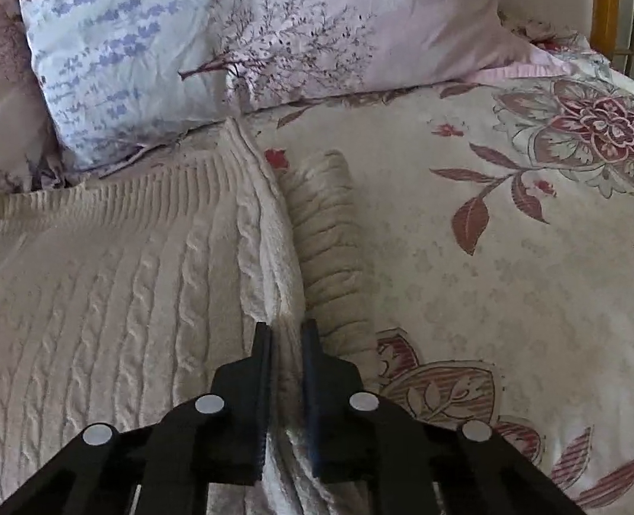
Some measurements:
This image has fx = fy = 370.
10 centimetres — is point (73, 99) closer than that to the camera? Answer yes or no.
no

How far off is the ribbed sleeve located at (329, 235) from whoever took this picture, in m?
0.157 metres

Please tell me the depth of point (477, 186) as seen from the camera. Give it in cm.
18.9 centimetres

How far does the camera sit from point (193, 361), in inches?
5.0 inches

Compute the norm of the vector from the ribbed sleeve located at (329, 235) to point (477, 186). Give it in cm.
9.6 centimetres

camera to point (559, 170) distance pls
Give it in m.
0.186 metres

